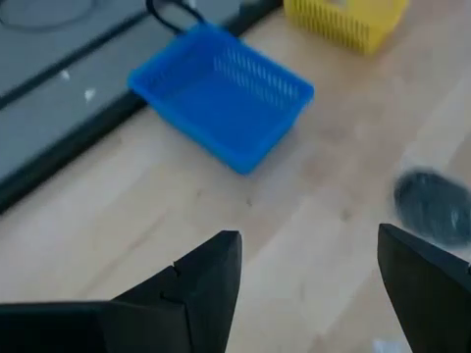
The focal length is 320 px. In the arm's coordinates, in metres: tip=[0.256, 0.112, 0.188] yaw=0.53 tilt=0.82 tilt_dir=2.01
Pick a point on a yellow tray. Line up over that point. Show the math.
Yellow tray: pixel (355, 24)
Going straight down, the gripper lands at: (271, 300)
Gap right in the picture ≈ 0.095 m
Gap up in the picture ≈ 0.304 m
Picture right, in the arm's axes = (cos(yaw), sin(yaw)) = (cos(0.53), sin(0.53)) = (0.863, 0.506)
Picture up, in the arm's axes = (-sin(yaw), cos(yaw)) = (-0.506, 0.863)
Move = gap right × picture right + gap up × picture up = 0.095 × (0.863, 0.506) + 0.304 × (-0.506, 0.863) = (-0.072, 0.310) m
New position = tip + move = (0.256, 0.112) + (-0.072, 0.310) = (0.184, 0.422) m
Length of the move = √((-0.072)² + 0.310²) = 0.318 m
Lined up to begin with (within 0.02 m)? 0.318 ≥ 0.02, so no
